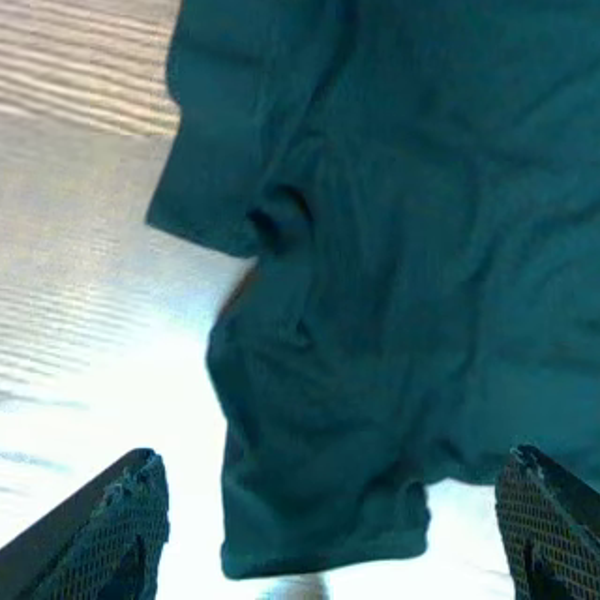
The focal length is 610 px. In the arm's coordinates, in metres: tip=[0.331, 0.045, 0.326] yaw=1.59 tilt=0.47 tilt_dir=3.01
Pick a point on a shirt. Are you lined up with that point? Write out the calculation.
Shirt: pixel (537, 207)
Going straight down, the gripper lands at: (295, 316)
Gap right in the picture ≈ 0.173 m
Gap up in the picture ≈ 0.079 m
Picture right, in the arm's axes = (cos(yaw), sin(yaw)) = (cos(1.59), sin(1.59)) = (-0.019, 1.000)
Picture up, in the arm's axes = (-sin(yaw), cos(yaw)) = (-1.000, -0.019)
Move = gap right × picture right + gap up × picture up = 0.173 × (-0.019, 1.000) + 0.079 × (-1.000, -0.019) = (-0.082, 0.171) m
New position = tip + move = (0.331, 0.045) + (-0.082, 0.171) = (0.249, 0.216) m
Length of the move = √((-0.082)² + 0.171²) = 0.190 m
Lined up (within 0.02 m)? 0.190 ≥ 0.02, so no
